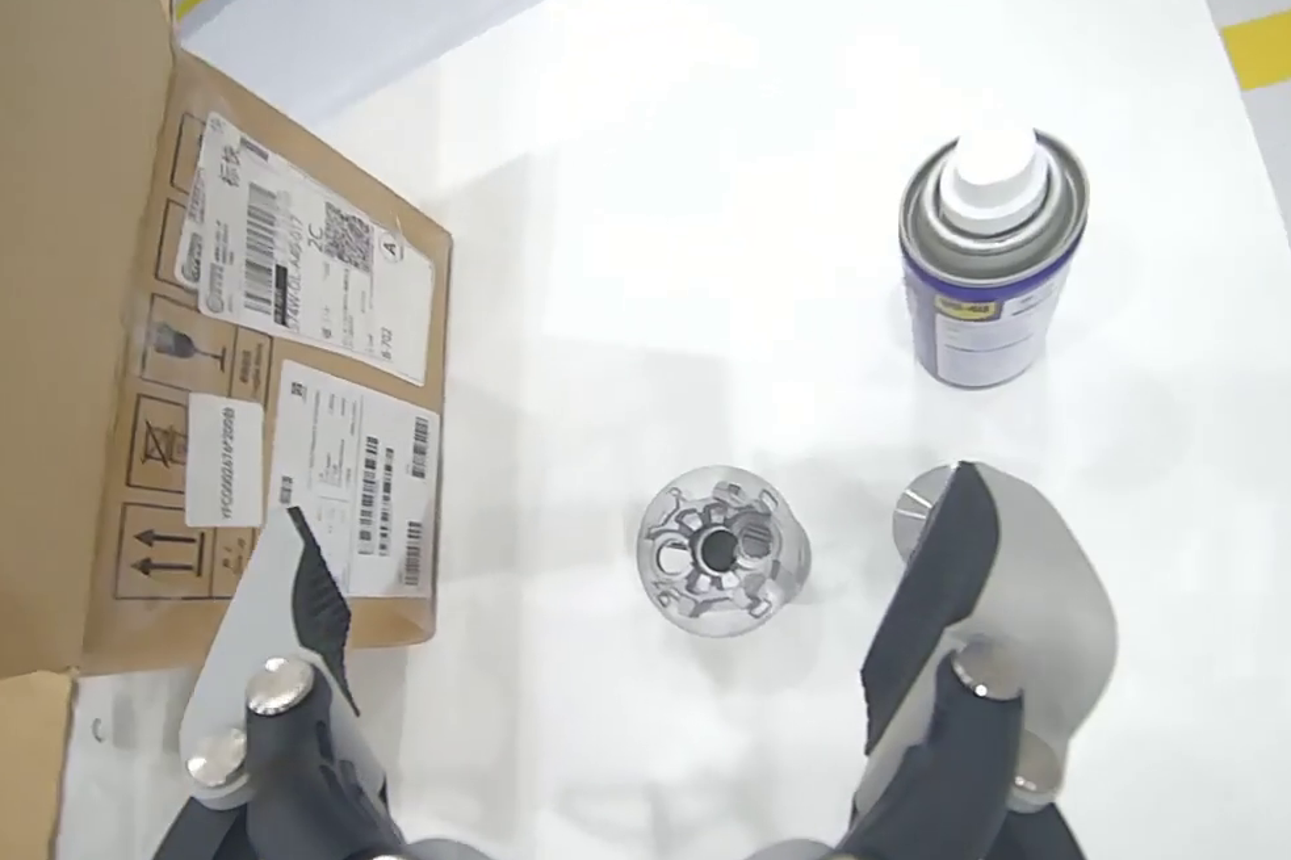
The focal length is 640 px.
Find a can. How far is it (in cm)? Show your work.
Pixel: (997, 212)
Edge pixels: (902, 256), (1072, 256)
Size in the image = 1072 - 902 = 170 px
Physical size ≈ 4.0 cm
Distance from the camera = focal length · physical size / size in the image = 640 · 4.0 / 170 = 15.1 cm
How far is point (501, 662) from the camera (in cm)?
31.6
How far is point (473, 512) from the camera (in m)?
0.34
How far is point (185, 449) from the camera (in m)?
0.23
